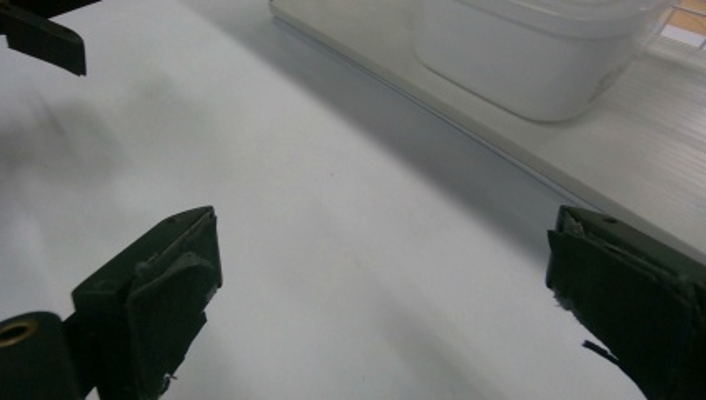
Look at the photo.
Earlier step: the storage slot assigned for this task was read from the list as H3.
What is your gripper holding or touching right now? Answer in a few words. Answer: Nothing, it's empty.
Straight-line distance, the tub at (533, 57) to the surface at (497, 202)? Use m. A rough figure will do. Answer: 0.07 m or so.
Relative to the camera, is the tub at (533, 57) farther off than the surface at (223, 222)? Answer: No.
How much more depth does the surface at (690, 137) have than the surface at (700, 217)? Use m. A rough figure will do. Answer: The surface at (690, 137) is farther by 0.03 m.
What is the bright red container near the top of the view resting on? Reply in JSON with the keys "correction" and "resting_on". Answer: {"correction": "The container is white, not bright red.", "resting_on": "a pale raised board or shelf"}
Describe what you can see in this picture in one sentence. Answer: Two dark, worn gripper fingers are spread open above a plain white surface, with a white plastic container sitting on a pale raised board at the upper right.
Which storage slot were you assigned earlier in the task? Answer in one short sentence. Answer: The assigned storage slot was H3.
